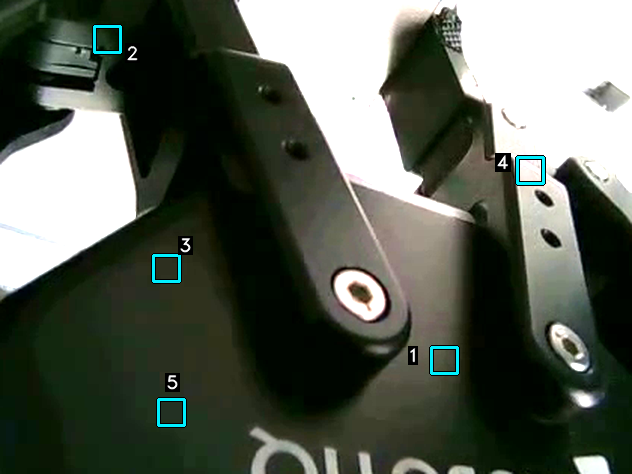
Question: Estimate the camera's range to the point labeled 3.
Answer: 7.4 centimeters

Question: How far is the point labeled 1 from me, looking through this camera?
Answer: 8.0 centimeters

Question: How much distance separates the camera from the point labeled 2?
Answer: 11.1 centimeters

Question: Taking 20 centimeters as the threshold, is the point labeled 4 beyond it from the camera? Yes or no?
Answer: No

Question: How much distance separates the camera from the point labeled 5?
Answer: 6.2 centimeters

